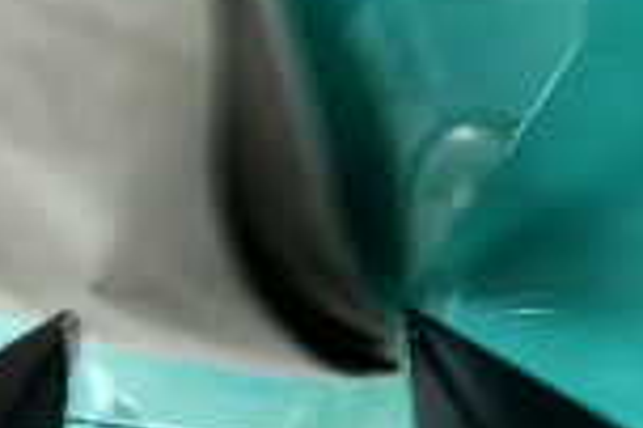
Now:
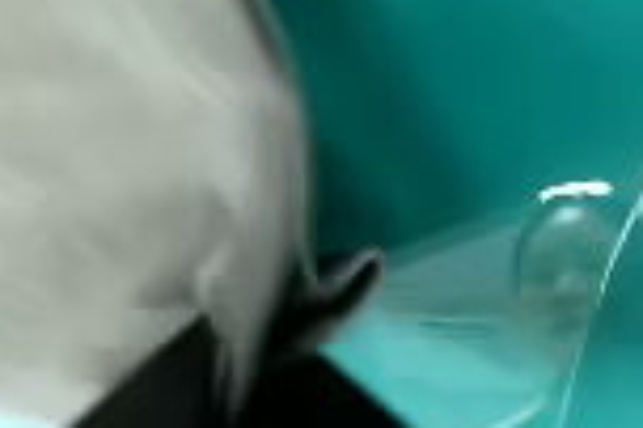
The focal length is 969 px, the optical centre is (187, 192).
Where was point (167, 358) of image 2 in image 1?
on the gripper
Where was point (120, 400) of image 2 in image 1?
on the gripper
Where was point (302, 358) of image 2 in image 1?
on the gripper
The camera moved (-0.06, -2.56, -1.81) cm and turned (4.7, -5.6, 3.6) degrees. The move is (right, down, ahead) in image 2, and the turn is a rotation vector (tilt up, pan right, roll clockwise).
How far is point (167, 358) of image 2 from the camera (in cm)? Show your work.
In image 1: it moves with the camera, so can't triangulate
Estimated depth ≈ 14.3 cm
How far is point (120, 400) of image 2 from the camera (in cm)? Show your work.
In image 1: it moves with the camera, so can't triangulate
Estimated depth ≈ 12.8 cm
